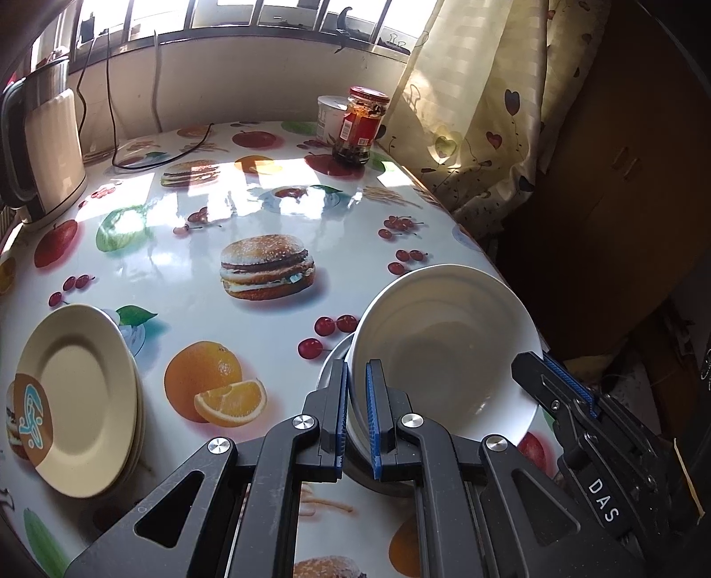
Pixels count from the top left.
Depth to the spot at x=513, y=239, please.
89.3 cm
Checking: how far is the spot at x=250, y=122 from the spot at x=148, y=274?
42.9 cm
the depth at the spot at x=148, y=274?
20.9 cm
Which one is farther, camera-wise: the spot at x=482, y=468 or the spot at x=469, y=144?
The spot at x=469, y=144
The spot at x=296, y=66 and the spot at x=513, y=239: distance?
91.3 cm
